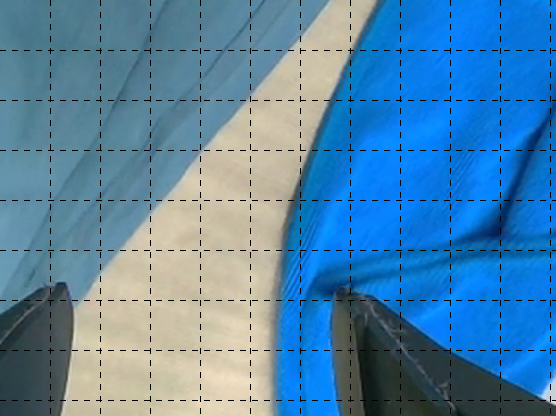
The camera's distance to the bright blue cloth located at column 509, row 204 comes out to 27 cm.
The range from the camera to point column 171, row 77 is 22 cm.
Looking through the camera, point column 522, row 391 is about 10 cm away.
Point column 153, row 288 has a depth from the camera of 25 cm.
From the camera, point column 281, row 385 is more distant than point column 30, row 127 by 7 cm.
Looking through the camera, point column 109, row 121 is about 21 cm away.
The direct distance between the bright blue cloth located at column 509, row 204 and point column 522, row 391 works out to 19 cm.
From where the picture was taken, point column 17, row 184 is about 21 cm away.
